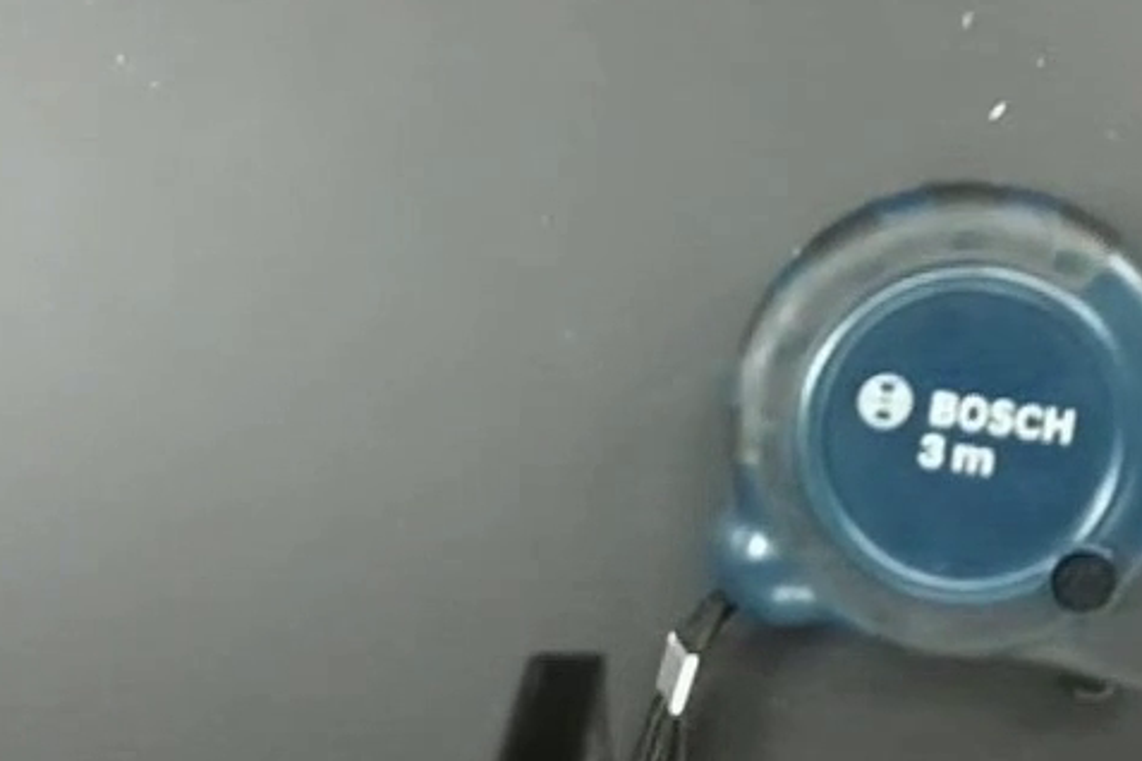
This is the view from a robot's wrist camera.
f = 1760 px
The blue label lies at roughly 219 millimeters from the camera.
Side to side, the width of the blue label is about 38 millimeters.
